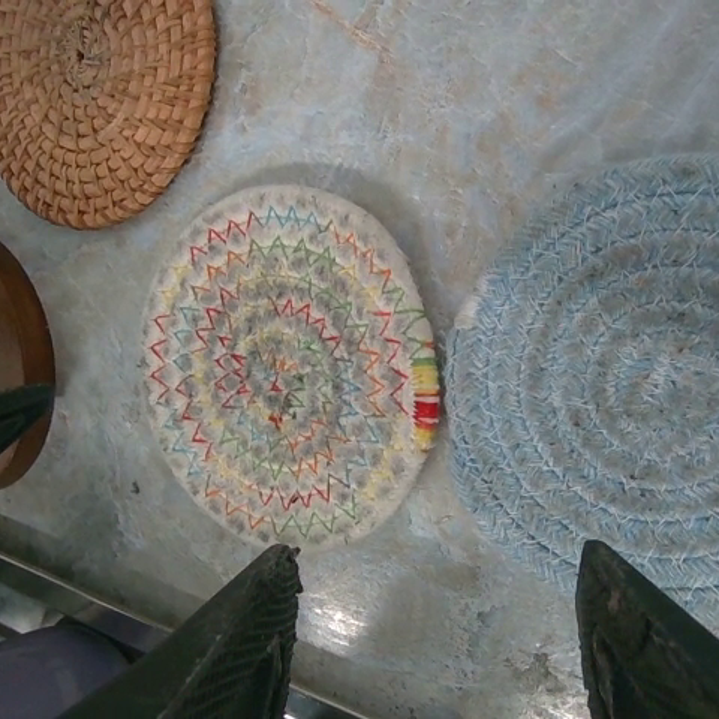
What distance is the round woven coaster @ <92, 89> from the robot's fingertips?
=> 191 millimetres
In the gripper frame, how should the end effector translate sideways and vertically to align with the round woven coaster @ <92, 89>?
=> 113 millimetres to the left; 70 millimetres up
